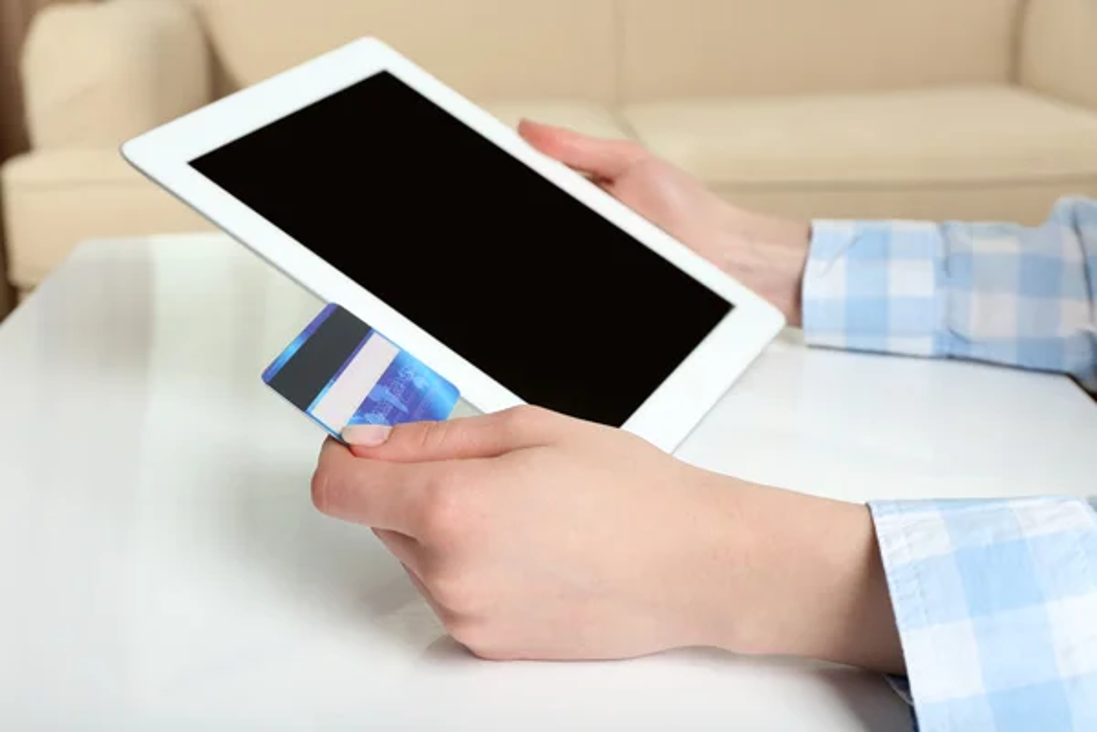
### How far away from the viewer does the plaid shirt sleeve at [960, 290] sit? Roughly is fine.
about 98 cm

